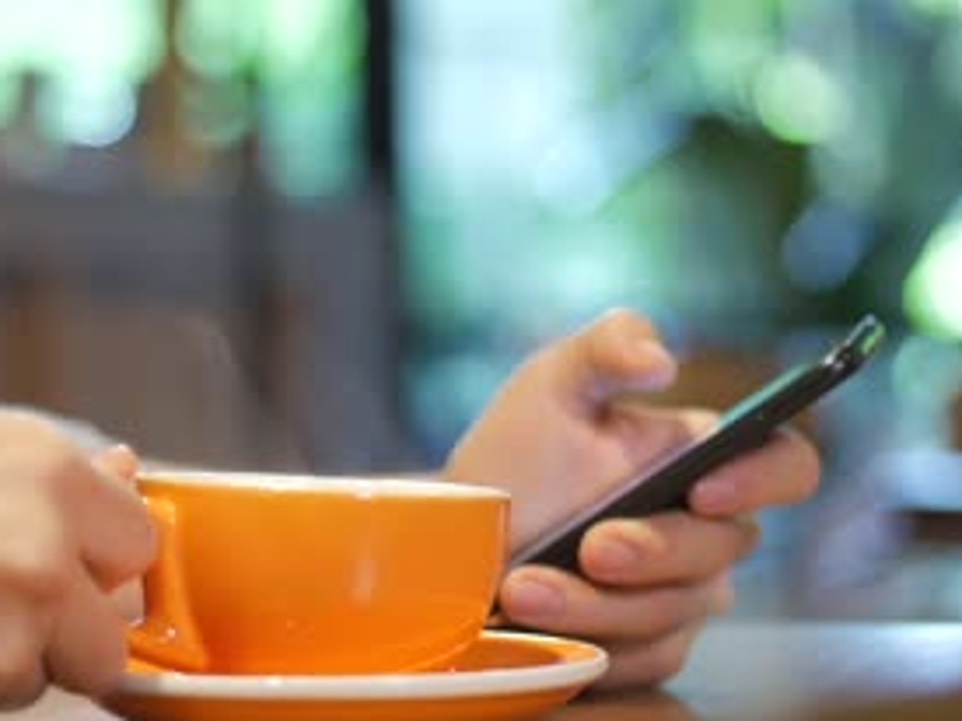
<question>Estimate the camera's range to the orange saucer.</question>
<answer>89.8 cm</answer>
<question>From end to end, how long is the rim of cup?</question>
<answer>10.5 cm</answer>
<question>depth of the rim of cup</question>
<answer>96.3 cm</answer>
